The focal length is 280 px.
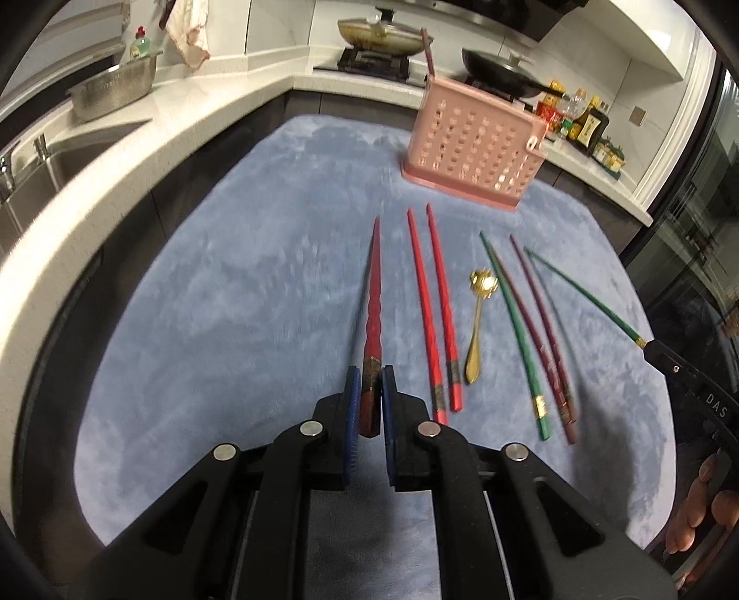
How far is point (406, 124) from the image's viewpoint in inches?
25.01

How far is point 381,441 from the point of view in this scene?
0.169 m

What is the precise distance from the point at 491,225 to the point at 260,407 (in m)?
0.336

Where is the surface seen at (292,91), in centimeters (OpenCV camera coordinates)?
(-20.1, -53.9, 56.9)

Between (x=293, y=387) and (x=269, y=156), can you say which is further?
(x=269, y=156)

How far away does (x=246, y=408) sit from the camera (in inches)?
6.48

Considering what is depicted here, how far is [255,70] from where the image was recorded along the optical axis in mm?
531

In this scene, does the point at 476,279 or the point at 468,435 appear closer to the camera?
the point at 468,435

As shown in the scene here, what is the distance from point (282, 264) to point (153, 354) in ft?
0.444

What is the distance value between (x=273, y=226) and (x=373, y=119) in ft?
1.805

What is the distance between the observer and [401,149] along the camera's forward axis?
16.70 inches

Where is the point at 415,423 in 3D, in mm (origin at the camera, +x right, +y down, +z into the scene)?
(14, 37, 79)

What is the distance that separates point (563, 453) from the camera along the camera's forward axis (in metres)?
0.177

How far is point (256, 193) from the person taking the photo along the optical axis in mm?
290

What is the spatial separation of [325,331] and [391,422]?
5.31 inches

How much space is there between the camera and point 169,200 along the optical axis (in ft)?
0.973

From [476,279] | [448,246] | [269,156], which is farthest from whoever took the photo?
[269,156]

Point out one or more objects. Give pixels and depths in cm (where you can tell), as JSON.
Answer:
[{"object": "blue mat", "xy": [240, 285], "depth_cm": 21.8}, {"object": "gold spoon", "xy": [478, 323], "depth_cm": 24.1}, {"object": "dark red chopstick", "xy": [372, 295]}, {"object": "pink holder", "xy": [475, 154], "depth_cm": 31.6}]
